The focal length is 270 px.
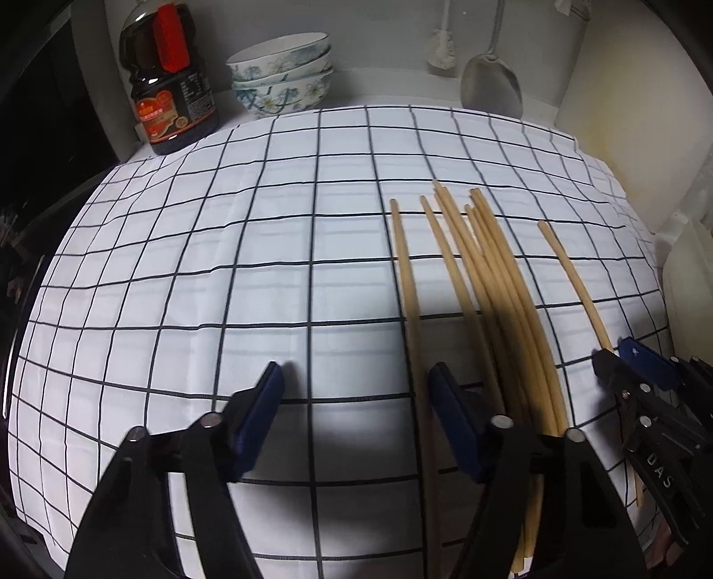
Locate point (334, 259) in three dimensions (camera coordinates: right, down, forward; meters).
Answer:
(-0.012, -0.022, 0.158)

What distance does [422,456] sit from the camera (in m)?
0.104

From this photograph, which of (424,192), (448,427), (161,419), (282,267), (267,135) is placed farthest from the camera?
(267,135)

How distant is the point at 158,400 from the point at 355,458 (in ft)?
0.349

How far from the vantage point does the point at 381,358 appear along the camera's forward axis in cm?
12.8

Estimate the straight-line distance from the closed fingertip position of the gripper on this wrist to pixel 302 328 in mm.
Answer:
33

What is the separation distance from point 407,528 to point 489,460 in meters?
0.062

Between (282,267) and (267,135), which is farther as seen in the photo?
(267,135)

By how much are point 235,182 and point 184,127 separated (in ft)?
0.484

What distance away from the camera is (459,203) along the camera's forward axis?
18.5cm

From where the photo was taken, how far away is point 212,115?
25.1 centimetres

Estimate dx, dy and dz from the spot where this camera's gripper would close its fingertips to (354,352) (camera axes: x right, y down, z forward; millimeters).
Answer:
(0, -9, -1)

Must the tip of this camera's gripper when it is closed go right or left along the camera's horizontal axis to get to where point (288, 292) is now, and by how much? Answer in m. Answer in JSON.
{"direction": "left", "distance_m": 0.037}

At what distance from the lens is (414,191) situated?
190 mm

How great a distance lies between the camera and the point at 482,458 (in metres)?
0.062

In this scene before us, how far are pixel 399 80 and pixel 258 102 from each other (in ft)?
0.684

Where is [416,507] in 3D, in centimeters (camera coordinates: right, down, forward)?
(2.6, 9.2, 9.2)

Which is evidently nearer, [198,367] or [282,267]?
[198,367]

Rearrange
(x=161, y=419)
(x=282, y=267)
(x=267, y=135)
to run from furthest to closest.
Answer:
(x=267, y=135) > (x=282, y=267) > (x=161, y=419)

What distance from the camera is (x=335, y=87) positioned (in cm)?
29.6

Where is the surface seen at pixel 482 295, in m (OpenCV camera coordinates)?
(0.071, -0.001, 0.142)

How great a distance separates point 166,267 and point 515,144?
0.350 metres

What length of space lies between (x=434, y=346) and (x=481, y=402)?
0.051 m

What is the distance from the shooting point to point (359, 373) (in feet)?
0.408

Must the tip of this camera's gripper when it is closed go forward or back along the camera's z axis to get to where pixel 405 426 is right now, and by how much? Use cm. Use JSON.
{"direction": "back", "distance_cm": 1.9}

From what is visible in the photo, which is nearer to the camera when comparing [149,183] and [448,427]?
[448,427]

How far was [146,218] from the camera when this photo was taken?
0.600 ft
